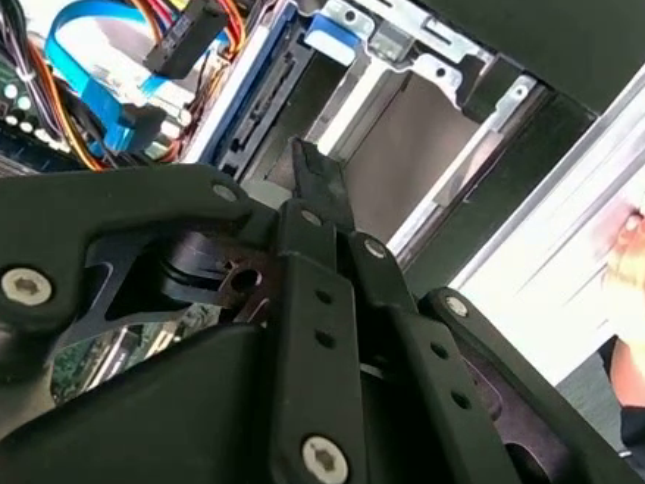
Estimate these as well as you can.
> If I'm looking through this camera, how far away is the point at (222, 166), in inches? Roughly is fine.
It's about 8 inches away.
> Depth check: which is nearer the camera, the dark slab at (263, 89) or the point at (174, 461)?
The point at (174, 461) is the nearer one.
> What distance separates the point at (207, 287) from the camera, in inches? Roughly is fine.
5 inches, roughly.
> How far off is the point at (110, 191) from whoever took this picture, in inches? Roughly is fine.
I'd estimate 4 inches.
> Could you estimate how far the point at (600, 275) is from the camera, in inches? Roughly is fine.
The depth is 18 inches.
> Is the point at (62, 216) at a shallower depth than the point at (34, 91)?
Yes.
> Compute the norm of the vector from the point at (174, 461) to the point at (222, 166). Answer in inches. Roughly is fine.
Close to 6 inches.
